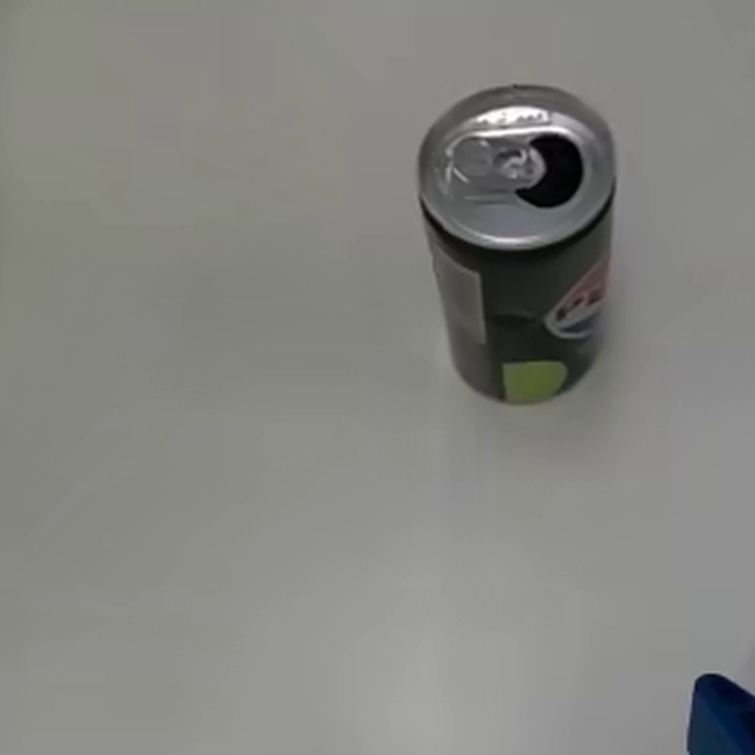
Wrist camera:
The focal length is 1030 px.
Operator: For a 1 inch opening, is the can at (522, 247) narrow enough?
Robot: nope
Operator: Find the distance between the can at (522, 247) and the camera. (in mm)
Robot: Looks like 266 millimeters.
